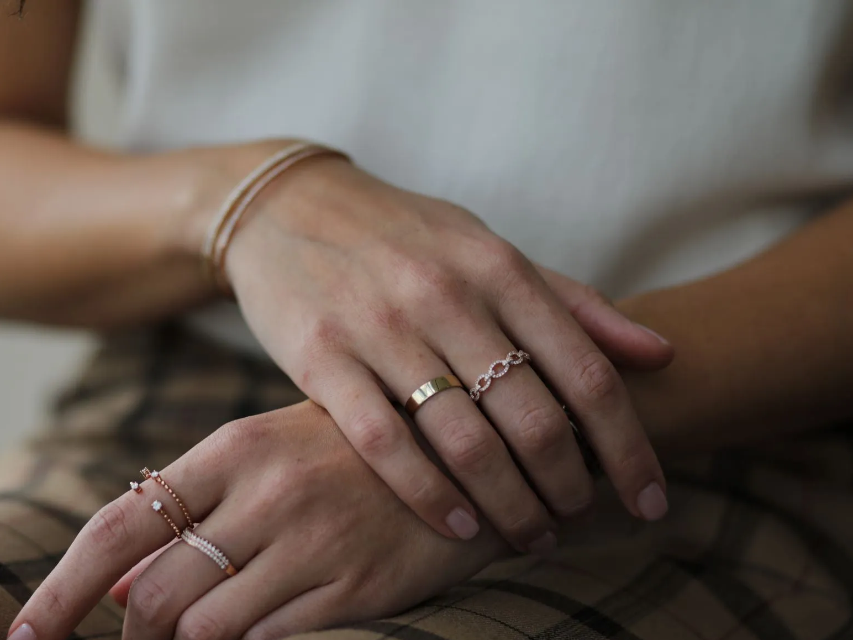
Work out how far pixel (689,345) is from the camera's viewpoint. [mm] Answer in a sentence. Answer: Pixel (689,345) is at a depth of 552mm.
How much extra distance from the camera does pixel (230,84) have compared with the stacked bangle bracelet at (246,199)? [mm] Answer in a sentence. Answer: Taking the stacked bangle bracelet at (246,199) as the reference, pixel (230,84) is farther away by 87mm.
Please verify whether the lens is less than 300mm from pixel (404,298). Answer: no
